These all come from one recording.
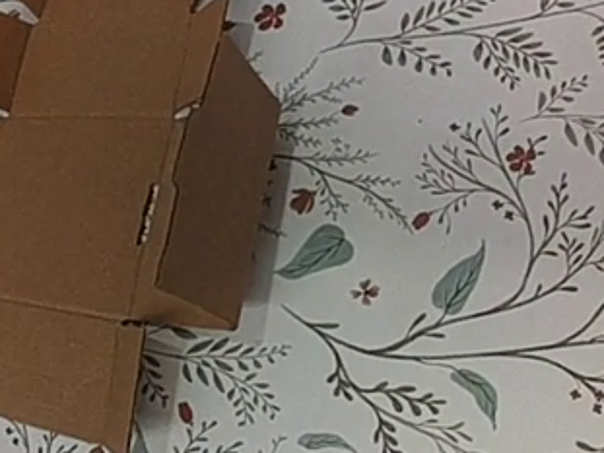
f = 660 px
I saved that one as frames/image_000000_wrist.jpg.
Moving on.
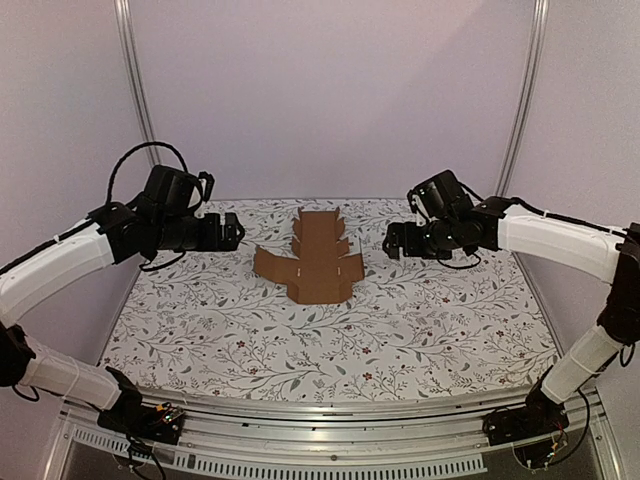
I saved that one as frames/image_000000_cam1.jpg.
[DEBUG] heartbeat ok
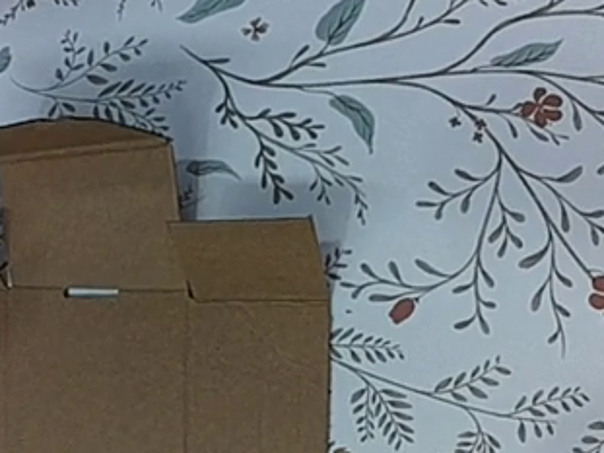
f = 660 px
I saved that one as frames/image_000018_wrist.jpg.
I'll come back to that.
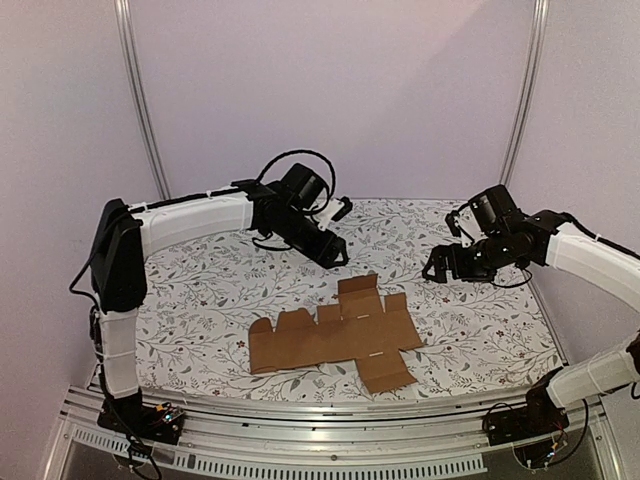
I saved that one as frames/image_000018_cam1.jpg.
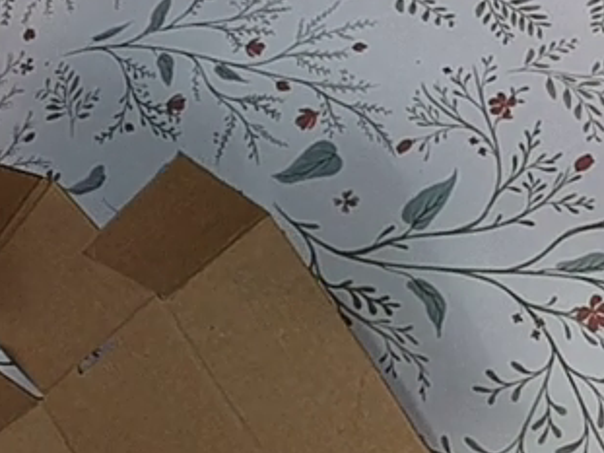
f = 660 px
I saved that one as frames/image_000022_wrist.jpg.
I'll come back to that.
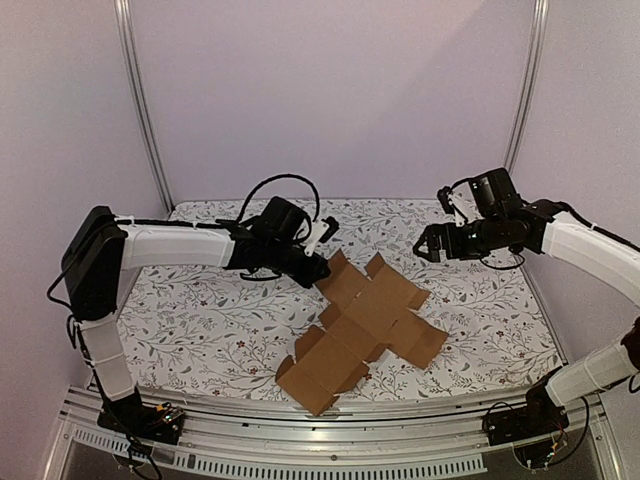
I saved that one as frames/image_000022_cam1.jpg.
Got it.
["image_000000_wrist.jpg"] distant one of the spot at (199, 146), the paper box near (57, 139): The paper box near (57, 139)
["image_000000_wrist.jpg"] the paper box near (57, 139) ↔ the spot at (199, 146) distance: 13.7 centimeters
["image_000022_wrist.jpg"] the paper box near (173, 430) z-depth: 27.0 centimeters
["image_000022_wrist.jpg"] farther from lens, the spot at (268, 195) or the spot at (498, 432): The spot at (268, 195)
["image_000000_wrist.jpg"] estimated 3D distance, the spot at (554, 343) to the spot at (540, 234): 4.5 centimeters
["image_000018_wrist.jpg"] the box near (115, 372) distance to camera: 27.6 centimeters
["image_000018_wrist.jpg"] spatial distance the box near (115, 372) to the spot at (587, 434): 19.4 centimeters
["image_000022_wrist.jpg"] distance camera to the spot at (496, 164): 29.4 centimeters
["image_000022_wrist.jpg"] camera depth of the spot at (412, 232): 29.7 centimeters
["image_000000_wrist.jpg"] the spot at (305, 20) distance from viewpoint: 31.7 centimeters
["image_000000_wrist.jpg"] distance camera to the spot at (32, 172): 32.8 centimeters
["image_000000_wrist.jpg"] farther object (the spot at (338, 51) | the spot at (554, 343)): The spot at (338, 51)
